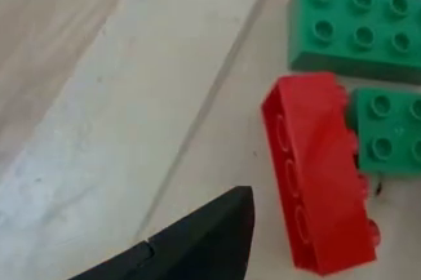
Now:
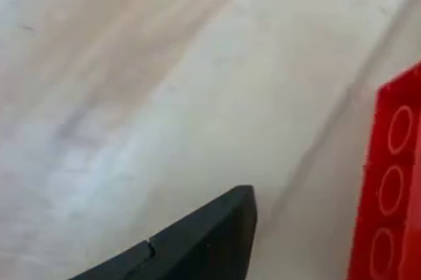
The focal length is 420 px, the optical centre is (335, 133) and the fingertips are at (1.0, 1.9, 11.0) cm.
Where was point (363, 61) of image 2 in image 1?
[222, 64]
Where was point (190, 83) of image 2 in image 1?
[80, 99]
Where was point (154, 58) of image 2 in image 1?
[45, 83]
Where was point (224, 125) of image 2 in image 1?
[113, 127]
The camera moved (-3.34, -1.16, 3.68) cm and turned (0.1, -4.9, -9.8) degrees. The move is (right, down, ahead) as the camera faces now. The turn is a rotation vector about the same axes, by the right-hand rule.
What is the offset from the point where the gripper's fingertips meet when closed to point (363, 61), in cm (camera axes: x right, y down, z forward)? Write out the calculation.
In image 1: (222, 64)
Lens distortion: small
Without the rotation = (222, 64) rotated by (-0.1, 4.9, 9.8) degrees = (273, 51)
Parallax in x = 273 − 363 = -90 px
Pixels from centre = 273 − 335 = -62 px
Depth = (focal length × move right − pixels from centre × move ahead) ÷ parallax = (420 × (-3.34) − (-62) × 3.68) ÷ (-90) = (-1402.8 − (-228.16)) ÷ (-90) = -1174.64 ÷ (-90) = 13.1 cm
Right of the camera = (x − centre x) × depth ÷ focal length = (363 − 335) × 13.1 ÷ 420 = 0.9 cm
Down from the camera = (y − centre y) × depth ÷ focal length = (61 − 133) × 13.1 ÷ 420 = -2.2 cm
From the fingertips = (right, down, depth) − fingertips = (0.9, -2.2, 13.1) − (1.0, 1.9, 11.0) = (-0.1, -4.1, 2.1) cm
Between the fingers? no
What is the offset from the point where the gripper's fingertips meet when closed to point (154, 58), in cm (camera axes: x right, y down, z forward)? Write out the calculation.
In image 1: (45, 83)
Lens distortion: small
Without the rotation = (45, 83) rotated by (-0.1, 4.9, 9.8) degrees = (107, 43)
Parallax in x = 107 − 154 = -47 px
Pixels from centre = 107 − 335 = -228 px
Depth = (focal length × move right − pixels from centre × move ahead) ÷ parallax = (420 × (-3.34) − (-228) × 3.68) ÷ (-47) = (-1402.8 − (-839.04)) ÷ (-47) = -563.76 ÷ (-47) = 12.0 cm
Right of the camera = (x − centre x) × depth ÷ focal length = (154 − 335) × 12.0 ÷ 420 = -5.2 cm
Down from the camera = (y − centre y) × depth ÷ focal length = (58 − 133) × 12.0 ÷ 420 = -2.1 cm
From the fingertips = (right, down, depth) − fingertips = (-5.2, -2.1, 12.0) − (1.0, 1.9, 11.0) = (-6.2, -4.0, 1.0) cm
Between the fingers? no
